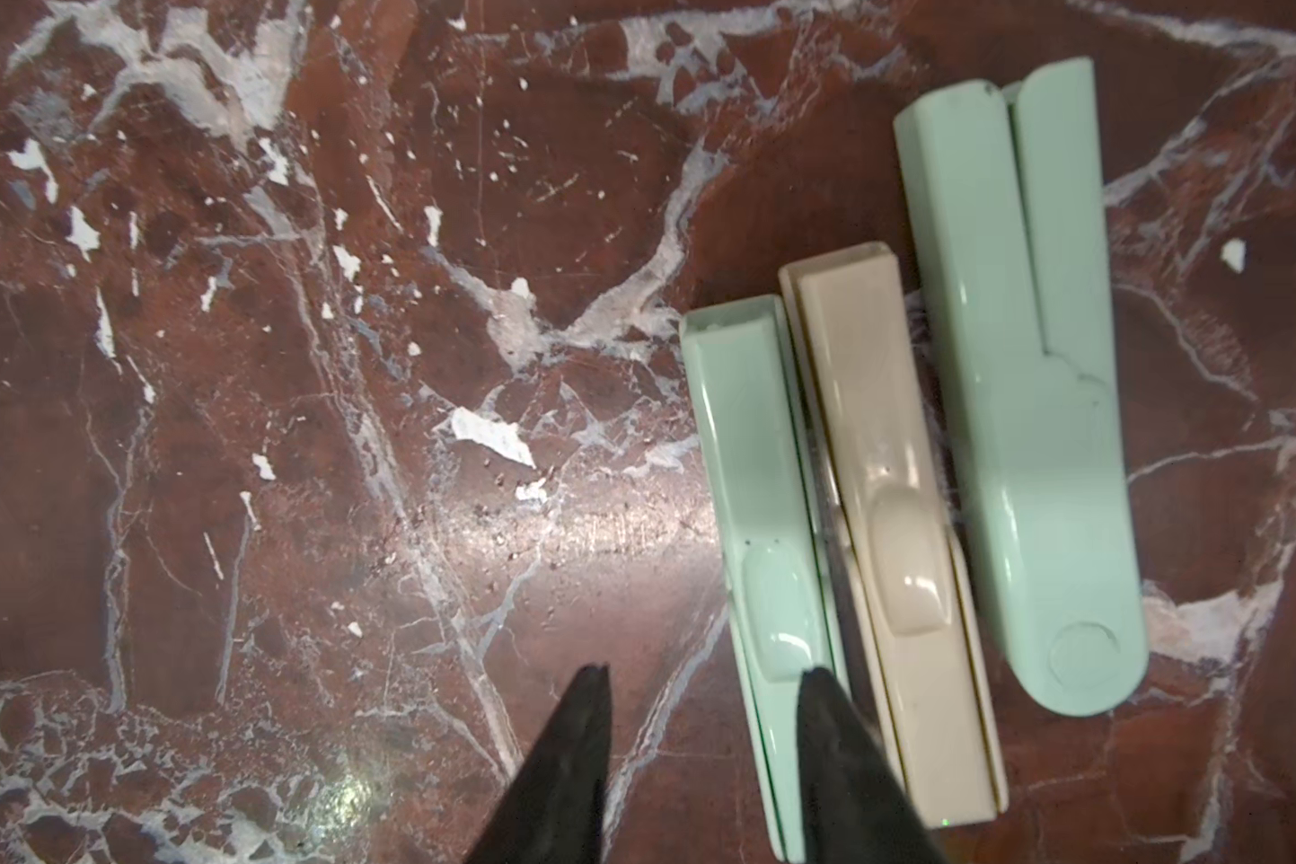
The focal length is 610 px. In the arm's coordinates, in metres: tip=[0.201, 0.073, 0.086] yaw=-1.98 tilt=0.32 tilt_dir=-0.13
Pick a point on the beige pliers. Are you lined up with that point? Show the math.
Beige pliers: pixel (890, 503)
Where the gripper would land: (721, 542)
Gap right in the image ≈ 0.039 m
Gap up in the image ≈ 0.010 m
Image right, in the arm's axes = (cos(yaw), sin(yaw)) = (cos(-1.98), sin(-1.98)) = (-0.398, -0.917)
Image up, in the arm's axes = (-sin(yaw), cos(yaw)) = (0.917, -0.398)
Move = gap right · image right + gap up · image up = 0.039 · (-0.398, -0.917) + 0.010 · (0.917, -0.398) = (-0.006, -0.040) m
New position = tip + move = (0.201, 0.073) + (-0.006, -0.040) = (0.195, 0.033) m
Length of the move = √((-0.006)² + (-0.040)²) = 0.040 m
Lined up (within 0.02 m)? 0.040 ≥ 0.02, so no
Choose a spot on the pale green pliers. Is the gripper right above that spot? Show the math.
Pale green pliers: pixel (766, 503)
Where the gripper would land: (721, 542)
Gap right in the image ≈ 0.010 m
Gap up in the image ≈ 0.010 m
Image right, in the arm's axes = (cos(yaw), sin(yaw)) = (cos(-1.98), sin(-1.98)) = (-0.398, -0.917)
Image up, in the arm's axes = (-sin(yaw), cos(yaw)) = (0.917, -0.398)
Move = gap right · image right + gap up · image up = 0.010 · (-0.398, -0.917) + 0.010 · (0.917, -0.398) = (0.005, -0.013) m
New position = tip + move = (0.201, 0.073) + (0.005, -0.013) = (0.206, 0.060) m
Length of the move = √(0.005² + (-0.013)²) = 0.014 m
Lined up (within 0.02 m)? 0.014 < 0.02, so yes
